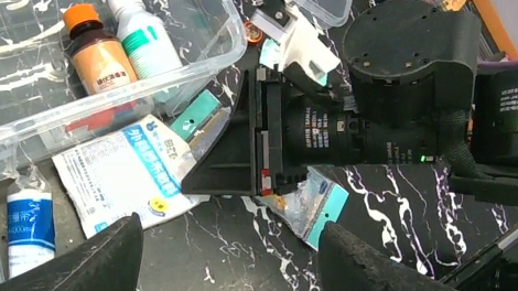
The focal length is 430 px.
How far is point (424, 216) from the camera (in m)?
0.53
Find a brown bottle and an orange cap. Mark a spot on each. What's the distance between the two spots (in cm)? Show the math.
Brown bottle: pixel (100, 61), depth ≈ 34.9 cm
Orange cap: pixel (78, 13), depth ≈ 35.9 cm
Gap across the image ≈ 4.8 cm
Depth gap = 35.9 − 34.9 = 1.0 cm
Straight-line distance = √(gap across the image² + depth gap²) = √(4.8² + 1.0²) = 4.9 cm
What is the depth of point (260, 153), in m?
0.33
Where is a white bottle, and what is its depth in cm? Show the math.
Pixel: (149, 49)
Opposite edges: (121, 41), (162, 22)
Span in the image = √((162 − 121)² + (41 − 22)²) = 45 px
True span ≈ 3.9 cm
Depth = focal length × true span / span in the image = 430 × 3.9 / 45 = 37.3 cm
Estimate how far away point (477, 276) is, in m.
0.54
